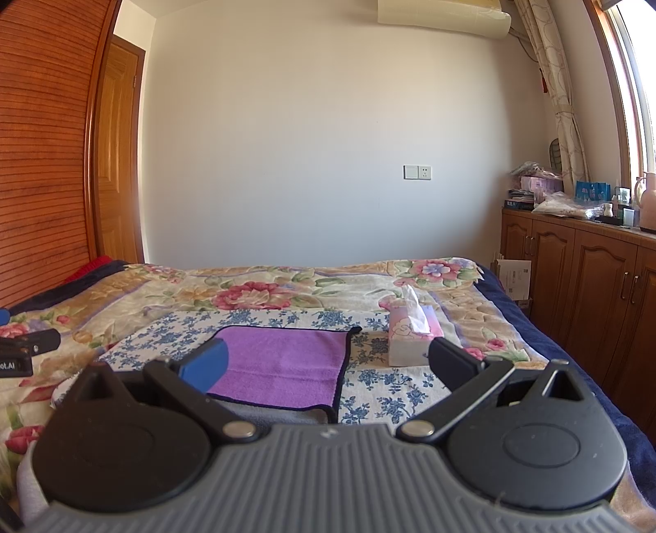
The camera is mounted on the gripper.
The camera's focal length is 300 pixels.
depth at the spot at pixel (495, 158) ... 169 cm.
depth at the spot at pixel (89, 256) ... 95 cm.
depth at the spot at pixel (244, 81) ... 170 cm.
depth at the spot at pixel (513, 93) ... 156 cm.
